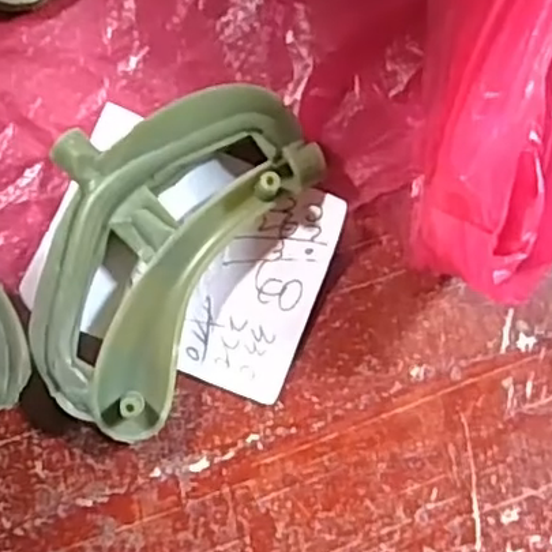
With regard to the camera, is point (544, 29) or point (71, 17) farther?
point (71, 17)

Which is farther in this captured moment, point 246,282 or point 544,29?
point 246,282

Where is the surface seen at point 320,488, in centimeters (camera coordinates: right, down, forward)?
(0.8, 3.9, 14.1)

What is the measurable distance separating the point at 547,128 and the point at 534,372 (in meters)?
0.04

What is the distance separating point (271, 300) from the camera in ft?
0.47

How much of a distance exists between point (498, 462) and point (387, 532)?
2.4 centimetres

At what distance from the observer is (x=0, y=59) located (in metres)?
0.14

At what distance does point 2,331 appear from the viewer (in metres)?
0.14

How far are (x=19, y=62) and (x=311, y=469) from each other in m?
0.09

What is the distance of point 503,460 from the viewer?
14.4 centimetres

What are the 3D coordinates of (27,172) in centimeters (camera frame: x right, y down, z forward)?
(-4.6, -1.9, 14.4)

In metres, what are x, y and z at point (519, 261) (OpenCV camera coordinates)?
(0.040, -0.002, 0.130)

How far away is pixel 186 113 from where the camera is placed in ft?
0.45

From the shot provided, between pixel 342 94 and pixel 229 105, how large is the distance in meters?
0.02

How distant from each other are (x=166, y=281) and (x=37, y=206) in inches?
1.11

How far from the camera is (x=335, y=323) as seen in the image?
0.475ft

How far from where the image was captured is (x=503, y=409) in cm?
14.5

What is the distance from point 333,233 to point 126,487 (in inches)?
2.35

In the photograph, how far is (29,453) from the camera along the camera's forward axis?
0.14 meters

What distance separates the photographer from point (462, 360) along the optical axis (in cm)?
14.5
